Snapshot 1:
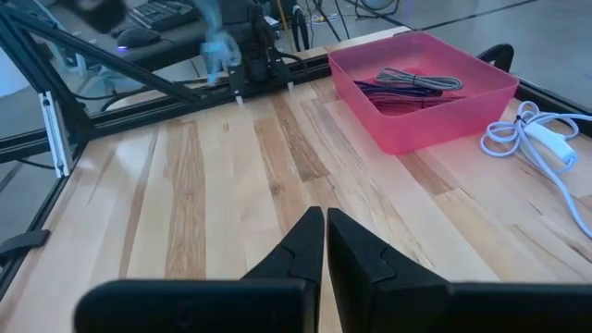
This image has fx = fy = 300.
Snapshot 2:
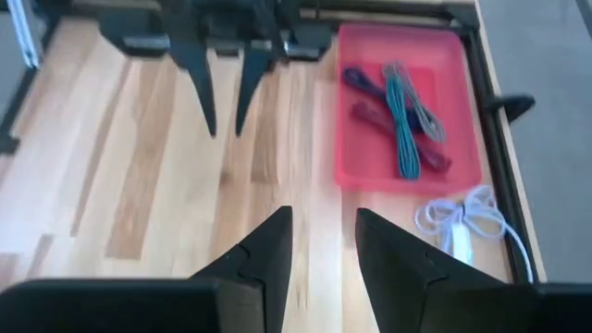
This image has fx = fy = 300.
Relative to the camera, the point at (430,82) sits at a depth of 50.1 cm.
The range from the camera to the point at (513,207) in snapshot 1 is 31.4 cm.
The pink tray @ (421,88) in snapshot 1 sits 48.4 cm from the camera.
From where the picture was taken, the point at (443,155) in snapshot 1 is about 38.9 cm away.
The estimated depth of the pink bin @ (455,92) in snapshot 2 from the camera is 45.8 cm.
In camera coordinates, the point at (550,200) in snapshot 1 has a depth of 31.2 cm.
